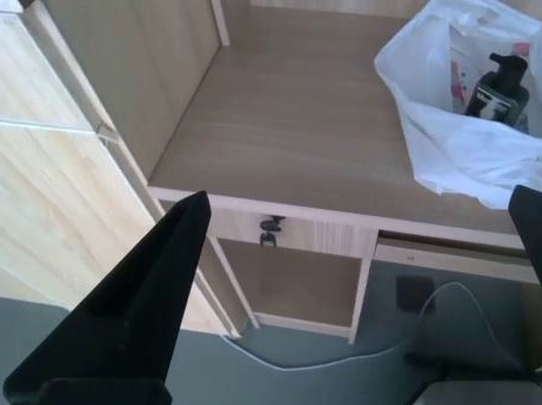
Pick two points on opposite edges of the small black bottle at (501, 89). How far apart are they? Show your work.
Real size ≈ 6.2 cm
Edges: (480, 80), (527, 101)
Apparent size = √((527 − 480)² + (101 − 80)²) = 51 px
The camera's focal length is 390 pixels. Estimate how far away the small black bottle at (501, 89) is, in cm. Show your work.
Distance = focal length × real size / apparent size = 390 × 6.2 / 51 = 47.4 cm
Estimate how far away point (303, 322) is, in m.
1.024
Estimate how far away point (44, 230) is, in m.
0.649
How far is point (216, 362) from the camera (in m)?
1.062
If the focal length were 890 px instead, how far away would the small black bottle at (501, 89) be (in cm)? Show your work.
Distance = focal length × real size / apparent size = 890 × 6.2 / 51 = 108.2 cm
